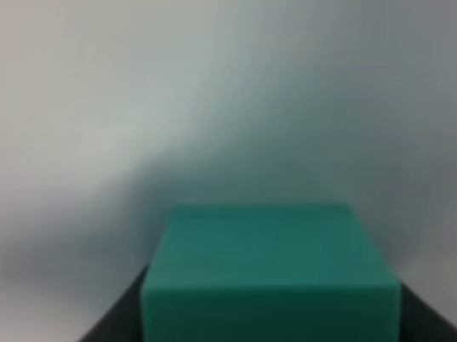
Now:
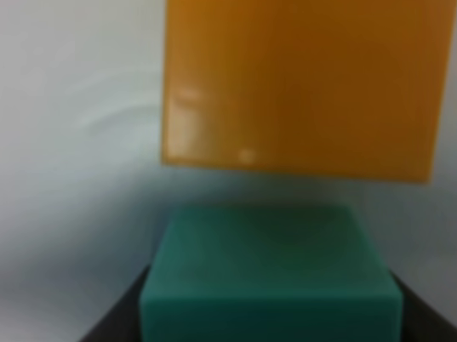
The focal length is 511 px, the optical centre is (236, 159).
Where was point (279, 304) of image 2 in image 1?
moved
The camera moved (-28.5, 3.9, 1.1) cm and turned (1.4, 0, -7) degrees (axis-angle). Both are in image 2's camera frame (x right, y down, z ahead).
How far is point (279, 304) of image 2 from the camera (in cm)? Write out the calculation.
Match in image 1: it moved, so can't triangulate
Estimated depth: about 8.3 cm
